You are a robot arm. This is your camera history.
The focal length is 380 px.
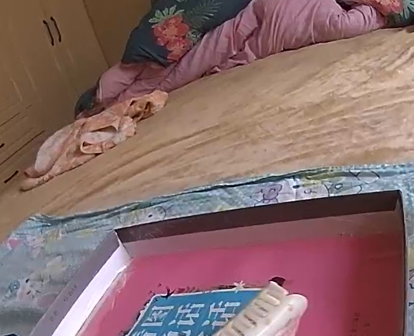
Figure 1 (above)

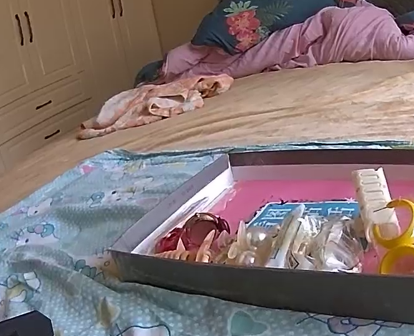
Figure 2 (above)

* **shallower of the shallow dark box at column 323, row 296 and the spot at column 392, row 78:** The shallow dark box at column 323, row 296.
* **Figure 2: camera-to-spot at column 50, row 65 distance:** 235 centimetres.
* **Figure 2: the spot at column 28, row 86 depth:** 224 centimetres.
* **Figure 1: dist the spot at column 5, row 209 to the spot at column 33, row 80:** 168 centimetres.
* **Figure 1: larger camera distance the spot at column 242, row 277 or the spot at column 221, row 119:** The spot at column 221, row 119.
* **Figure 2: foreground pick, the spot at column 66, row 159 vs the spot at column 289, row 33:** The spot at column 66, row 159.
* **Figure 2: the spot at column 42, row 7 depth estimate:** 223 centimetres.
